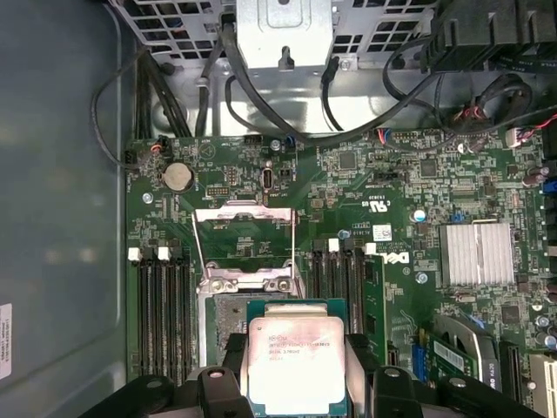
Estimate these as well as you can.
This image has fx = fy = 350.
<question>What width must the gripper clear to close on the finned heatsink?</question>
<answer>4.7cm</answer>
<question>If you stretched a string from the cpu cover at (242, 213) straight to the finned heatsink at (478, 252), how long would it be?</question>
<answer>16.4cm</answer>
